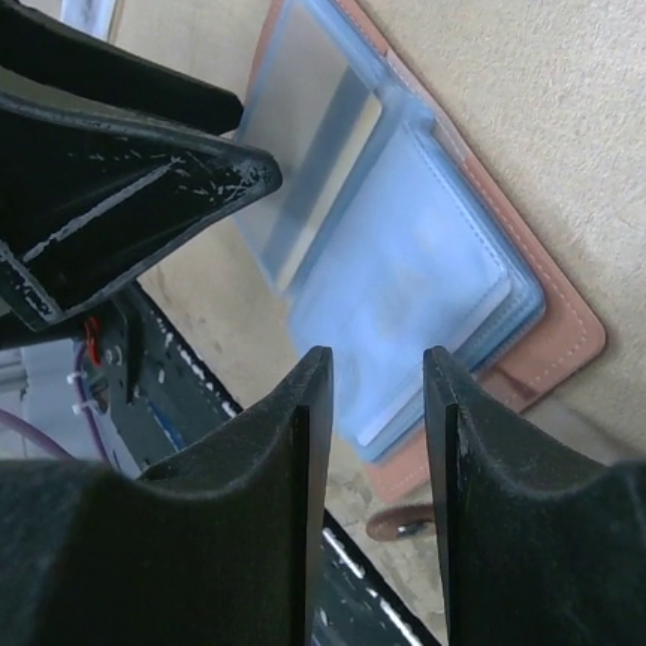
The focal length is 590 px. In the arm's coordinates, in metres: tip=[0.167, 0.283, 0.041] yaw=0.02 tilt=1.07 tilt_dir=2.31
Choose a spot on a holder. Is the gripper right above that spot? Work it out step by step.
Holder: at (552, 326)
Where the gripper would land: (461, 338)
Offset right in the image ~ 0.030 m
Offset up in the image ~ 0.008 m
Image right, in the arm's axes = (cos(yaw), sin(yaw)) = (cos(0.02), sin(0.02)) = (1.000, 0.020)
Image up, in the arm's axes = (-sin(yaw), cos(yaw)) = (-0.020, 1.000)
Move = offset right * image right + offset up * image up = 0.030 * (1.000, 0.020) + 0.008 * (-0.020, 1.000) = (0.030, 0.009) m
Goal = tip + move = (0.167, 0.283) + (0.030, 0.009) = (0.197, 0.292) m
Length of the move = sqrt(0.030**2 + 0.009**2) = 0.031 m
Lined up (within 0.02 m)? 0.031 >= 0.02, so no
